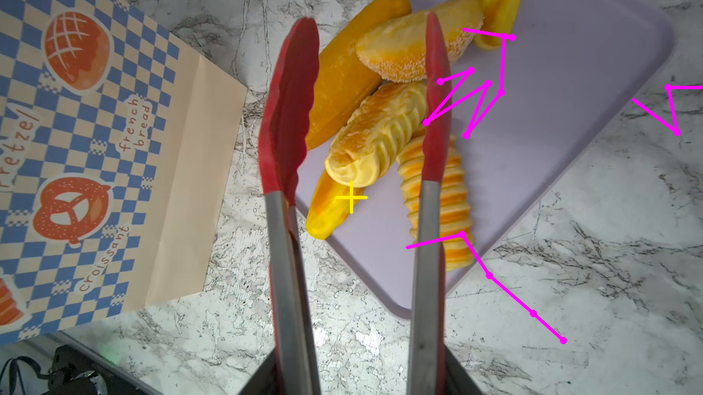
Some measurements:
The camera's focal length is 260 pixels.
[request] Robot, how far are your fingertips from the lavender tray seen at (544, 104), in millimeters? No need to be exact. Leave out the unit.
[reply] 303
